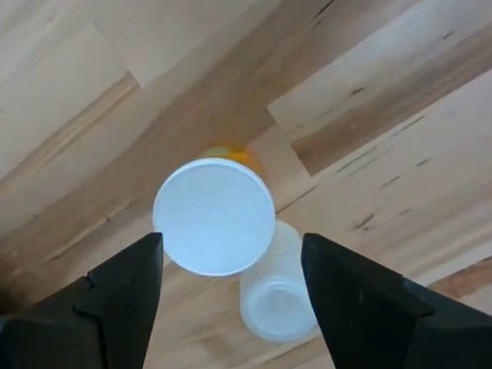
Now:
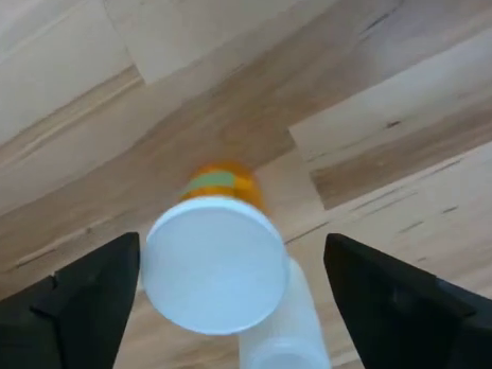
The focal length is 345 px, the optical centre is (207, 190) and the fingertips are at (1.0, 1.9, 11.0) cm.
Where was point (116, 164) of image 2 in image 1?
[125, 159]
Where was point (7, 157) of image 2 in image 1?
[35, 164]
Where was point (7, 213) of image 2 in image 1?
[40, 213]
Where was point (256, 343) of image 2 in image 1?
[254, 282]
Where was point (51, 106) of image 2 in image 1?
[64, 117]
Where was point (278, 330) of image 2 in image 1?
[271, 270]
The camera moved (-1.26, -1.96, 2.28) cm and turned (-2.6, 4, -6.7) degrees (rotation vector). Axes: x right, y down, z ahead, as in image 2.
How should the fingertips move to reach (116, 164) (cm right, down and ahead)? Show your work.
Match in image 1: (125, 159)
Lens distortion: small
Without the rotation = (125, 159) rotated by (2.6, -4, 6.7) degrees = (104, 131)
Shift in y = 131 - 164 = -33 px
Pixels from centre = 131 - 190 = -59 px
Depth = (focal length × move down - pixels from centre × move ahead) / shift = (345 × (-1.96) - (-59) × 2.28) / (-33) = (-676.2 - (-134.52)) / (-33) = -541.68 / (-33) = 16.4 cm
Right of the camera = (x - centre x) × depth / focal length = (116 - 207) × 16.4 / 345 = -4.3 cm
Down from the camera = (y - centre y) × depth / focal length = (164 - 190) × 16.4 / 345 = -1.2 cm
Offset = (right, down, depth) - fingertips = (-4.3, -1.2, 16.4) - (1.0, 1.9, 11.0) = (-5.3, -3.1, 5.4) cm
Between the fingers? no
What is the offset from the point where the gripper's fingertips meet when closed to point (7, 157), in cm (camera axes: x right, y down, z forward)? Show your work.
Match in image 1: (35, 164)
Lens distortion: small
Without the rotation = (35, 164) rotated by (2.6, -4, 6.7) degrees = (8, 125)
Shift in y = 125 - 157 = -32 px
Pixels from centre = 125 - 190 = -65 px
Depth = (focal length × move down - pixels from centre × move ahead) / shift = (345 × (-1.96) - (-65) × 2.28) / (-32) = (-676.2 - (-148.2)) / (-32) = -528 / (-32) = 16.5 cm
Right of the camera = (x - centre x) × depth / focal length = (7 - 207) × 16.5 / 345 = -9.6 cm
Down from the camera = (y - centre y) × depth / focal length = (157 - 190) × 16.5 / 345 = -1.6 cm
Offset = (right, down, depth) - fingertips = (-9.6, -1.6, 16.5) - (1.0, 1.9, 11.0) = (-10.6, -3.5, 5.5) cm
Between the fingers? no
